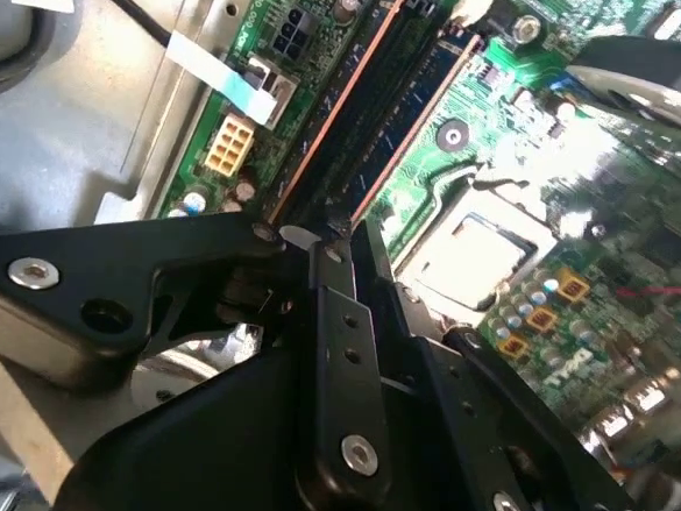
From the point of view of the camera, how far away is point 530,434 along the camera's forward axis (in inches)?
3.69

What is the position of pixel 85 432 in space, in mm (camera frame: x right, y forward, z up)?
(-34, 61, -24)

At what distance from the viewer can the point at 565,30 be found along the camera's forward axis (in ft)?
0.492

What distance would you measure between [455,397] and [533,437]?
0.022 m

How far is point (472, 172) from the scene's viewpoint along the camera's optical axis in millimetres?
172

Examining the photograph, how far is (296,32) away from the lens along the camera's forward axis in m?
0.135

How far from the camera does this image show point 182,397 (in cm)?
6.8

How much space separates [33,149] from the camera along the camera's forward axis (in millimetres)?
179

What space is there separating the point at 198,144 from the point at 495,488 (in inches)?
5.61

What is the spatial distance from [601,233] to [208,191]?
0.157m

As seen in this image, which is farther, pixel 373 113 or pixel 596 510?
pixel 373 113

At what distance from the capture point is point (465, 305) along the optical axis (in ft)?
0.655

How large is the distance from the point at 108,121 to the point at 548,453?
180 millimetres

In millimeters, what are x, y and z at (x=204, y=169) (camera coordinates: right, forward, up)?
(-50, 167, 32)

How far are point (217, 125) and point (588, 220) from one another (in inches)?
5.84

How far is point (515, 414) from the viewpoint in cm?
9.8

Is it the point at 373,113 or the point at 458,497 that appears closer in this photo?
the point at 458,497

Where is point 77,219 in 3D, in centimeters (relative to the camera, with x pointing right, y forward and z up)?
(-11.4, 19.4, 1.6)

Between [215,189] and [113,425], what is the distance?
0.382ft

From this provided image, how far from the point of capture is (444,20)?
14.1cm

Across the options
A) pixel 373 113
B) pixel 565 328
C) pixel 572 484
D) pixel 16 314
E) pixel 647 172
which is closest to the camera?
pixel 16 314

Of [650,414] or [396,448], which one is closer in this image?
[396,448]

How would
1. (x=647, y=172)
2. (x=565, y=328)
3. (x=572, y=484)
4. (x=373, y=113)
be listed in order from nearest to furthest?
(x=572, y=484) → (x=373, y=113) → (x=647, y=172) → (x=565, y=328)
